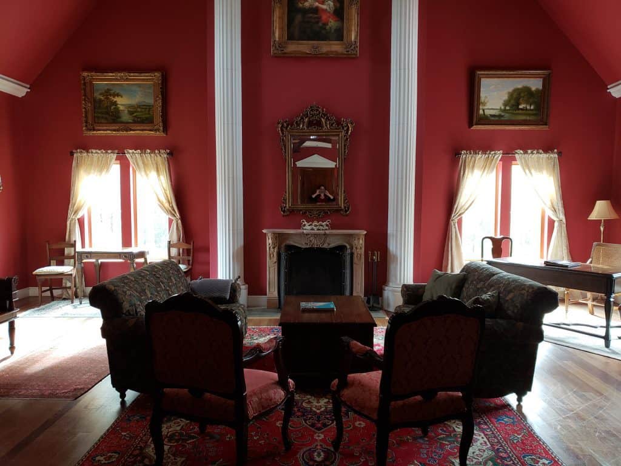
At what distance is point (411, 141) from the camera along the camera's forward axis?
6.29 metres

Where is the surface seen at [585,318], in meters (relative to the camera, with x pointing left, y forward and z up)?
(-3.91, 5.84, -1.22)

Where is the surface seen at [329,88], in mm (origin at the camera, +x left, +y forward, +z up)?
(-302, 6488, 2283)

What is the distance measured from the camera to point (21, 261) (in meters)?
7.06

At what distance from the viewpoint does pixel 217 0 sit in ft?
20.2

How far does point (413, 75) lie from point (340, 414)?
17.2ft

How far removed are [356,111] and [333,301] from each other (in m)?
3.55

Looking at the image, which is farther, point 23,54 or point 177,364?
point 23,54

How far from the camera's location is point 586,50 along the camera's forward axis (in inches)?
256

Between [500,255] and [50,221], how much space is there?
752 centimetres

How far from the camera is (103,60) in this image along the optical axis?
22.8 feet

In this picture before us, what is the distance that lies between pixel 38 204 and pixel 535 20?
8.93m

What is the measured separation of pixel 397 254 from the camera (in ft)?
21.2

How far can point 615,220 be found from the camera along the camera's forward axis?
6.70 m

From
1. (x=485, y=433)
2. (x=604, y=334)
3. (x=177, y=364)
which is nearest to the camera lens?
(x=177, y=364)

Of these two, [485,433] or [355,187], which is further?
[355,187]

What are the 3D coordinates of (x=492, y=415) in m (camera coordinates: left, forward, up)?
(-1.41, 3.18, -1.41)

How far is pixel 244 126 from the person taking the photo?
21.3 ft

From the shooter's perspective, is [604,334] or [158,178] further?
[158,178]

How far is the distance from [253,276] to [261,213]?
1.03 meters

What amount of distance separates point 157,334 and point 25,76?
6569 mm

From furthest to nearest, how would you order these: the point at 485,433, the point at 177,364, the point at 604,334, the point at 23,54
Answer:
1. the point at 23,54
2. the point at 604,334
3. the point at 485,433
4. the point at 177,364

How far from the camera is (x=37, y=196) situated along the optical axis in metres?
7.14
